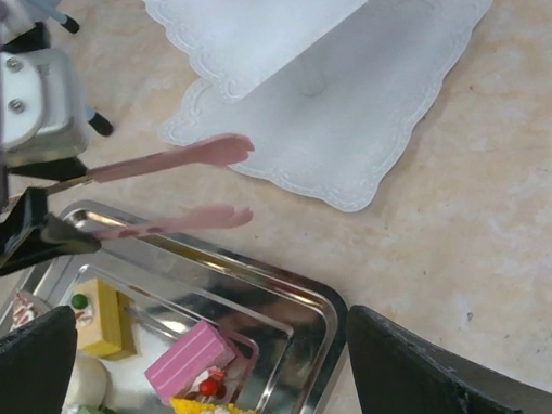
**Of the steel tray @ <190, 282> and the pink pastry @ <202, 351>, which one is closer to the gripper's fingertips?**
The pink pastry.

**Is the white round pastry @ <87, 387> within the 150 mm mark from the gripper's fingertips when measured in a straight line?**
No.

